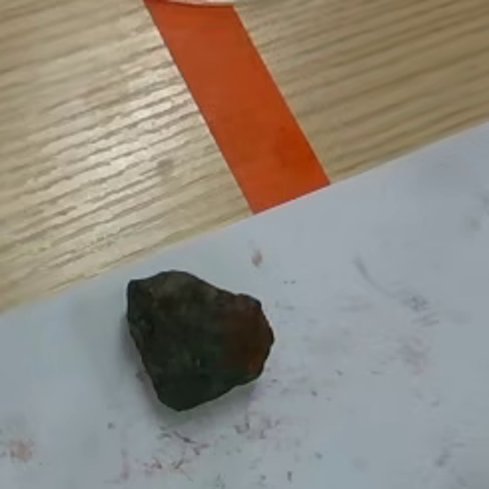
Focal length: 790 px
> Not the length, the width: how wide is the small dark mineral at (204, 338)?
around 24 millimetres
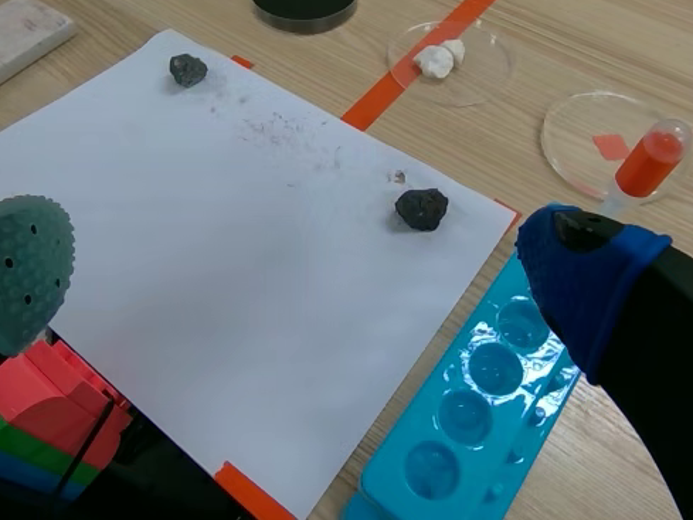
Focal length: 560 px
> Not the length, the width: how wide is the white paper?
around 213 millimetres
